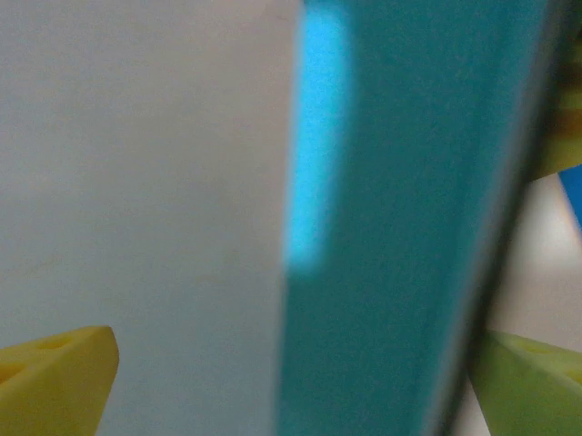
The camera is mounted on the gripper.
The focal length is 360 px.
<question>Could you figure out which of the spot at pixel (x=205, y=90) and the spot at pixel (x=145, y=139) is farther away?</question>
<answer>spot at pixel (x=205, y=90)</answer>
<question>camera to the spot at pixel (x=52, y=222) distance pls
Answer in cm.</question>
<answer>14.7</answer>
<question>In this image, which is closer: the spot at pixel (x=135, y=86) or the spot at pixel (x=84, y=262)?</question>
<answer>spot at pixel (x=84, y=262)</answer>
